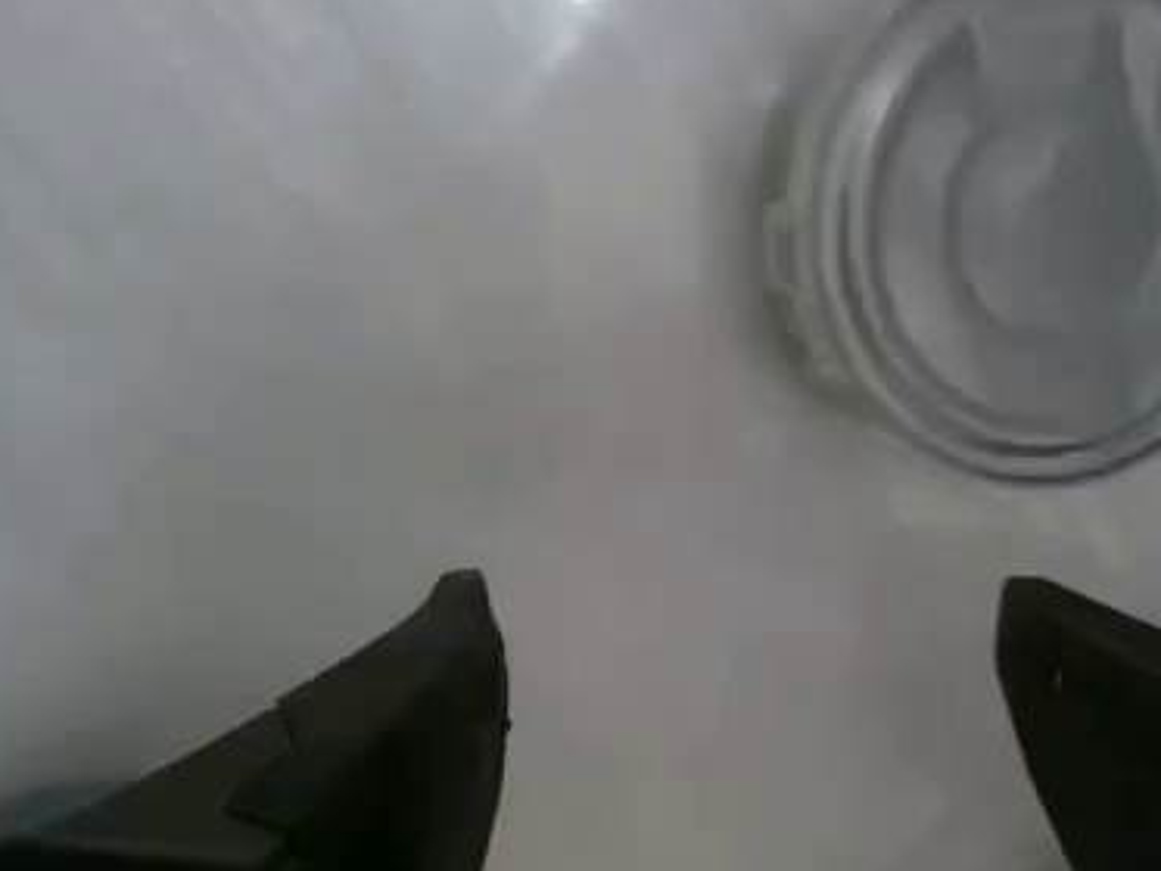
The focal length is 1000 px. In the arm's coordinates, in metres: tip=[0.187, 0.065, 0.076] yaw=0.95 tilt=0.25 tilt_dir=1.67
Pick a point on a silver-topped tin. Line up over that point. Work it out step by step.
Silver-topped tin: at (1034, 197)
Where the gripper would land: (649, 457)
Gap right in the image: about 0.060 m
Gap up in the image: about 0.048 m
Image right, in the arm's axes = (cos(yaw), sin(yaw)) = (cos(0.95), sin(0.95)) = (0.582, 0.813)
Image up, in the arm's axes = (-sin(yaw), cos(yaw)) = (-0.813, 0.582)
Move = gap right * image right + gap up * image up = 0.060 * (0.582, 0.813) + 0.048 * (-0.813, 0.582) = (-0.004, 0.077) m
New position = tip + move = (0.187, 0.065) + (-0.004, 0.077) = (0.183, 0.142) m
Length of the move = sqrt((-0.004)^2 + 0.077^2) = 0.077 m
Already lined up (within 0.02 m)? 0.077 >= 0.02, so no
